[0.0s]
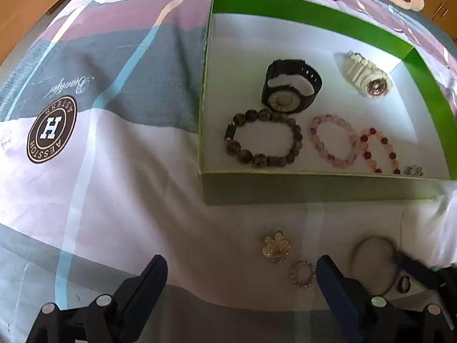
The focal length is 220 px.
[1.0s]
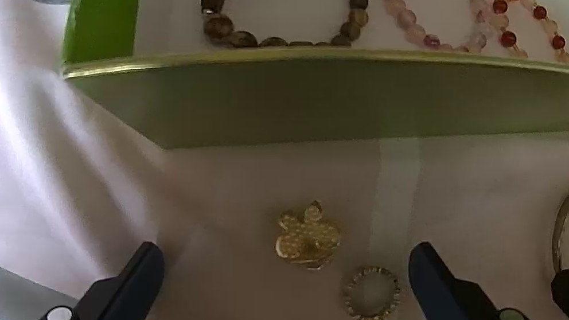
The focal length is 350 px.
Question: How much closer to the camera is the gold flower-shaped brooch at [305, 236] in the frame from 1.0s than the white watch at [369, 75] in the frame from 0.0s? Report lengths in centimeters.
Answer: 6.7 centimeters

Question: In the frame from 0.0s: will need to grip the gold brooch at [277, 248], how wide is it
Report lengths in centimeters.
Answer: around 2.2 centimeters

